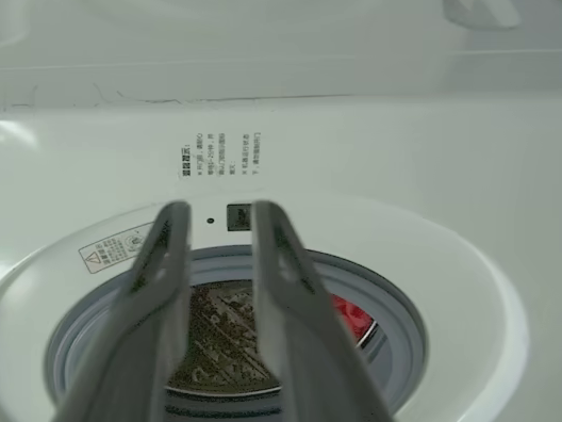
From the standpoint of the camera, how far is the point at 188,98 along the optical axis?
28.6 cm

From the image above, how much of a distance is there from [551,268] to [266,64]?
258 millimetres

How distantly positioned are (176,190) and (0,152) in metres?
0.103

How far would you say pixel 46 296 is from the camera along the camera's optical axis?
383 millimetres

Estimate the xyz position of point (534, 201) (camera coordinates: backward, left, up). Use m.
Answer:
(-0.364, -0.164, 0.007)

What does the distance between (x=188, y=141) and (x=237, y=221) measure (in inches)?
3.33

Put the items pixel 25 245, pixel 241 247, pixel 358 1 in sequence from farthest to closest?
pixel 358 1, pixel 241 247, pixel 25 245

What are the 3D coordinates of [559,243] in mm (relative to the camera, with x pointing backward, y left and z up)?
(-393, -194, -22)

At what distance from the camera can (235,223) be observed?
0.363 meters

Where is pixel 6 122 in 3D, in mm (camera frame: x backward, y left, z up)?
(-271, 150, 49)

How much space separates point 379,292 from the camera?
42.9 centimetres

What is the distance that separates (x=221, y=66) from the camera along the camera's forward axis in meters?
0.320

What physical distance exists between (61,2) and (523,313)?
1.474 feet

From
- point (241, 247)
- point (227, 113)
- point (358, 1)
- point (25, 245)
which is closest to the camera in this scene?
point (227, 113)

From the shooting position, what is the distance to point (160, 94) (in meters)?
0.288

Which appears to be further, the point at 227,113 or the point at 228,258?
the point at 228,258

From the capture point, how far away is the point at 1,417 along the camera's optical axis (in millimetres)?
472

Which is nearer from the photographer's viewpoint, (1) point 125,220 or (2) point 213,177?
(2) point 213,177

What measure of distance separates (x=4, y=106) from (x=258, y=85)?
0.465 ft

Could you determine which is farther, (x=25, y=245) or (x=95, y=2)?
(x=95, y=2)

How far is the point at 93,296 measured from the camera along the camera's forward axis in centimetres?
38.9

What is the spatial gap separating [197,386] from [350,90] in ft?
1.546

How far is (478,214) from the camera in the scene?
0.363 metres
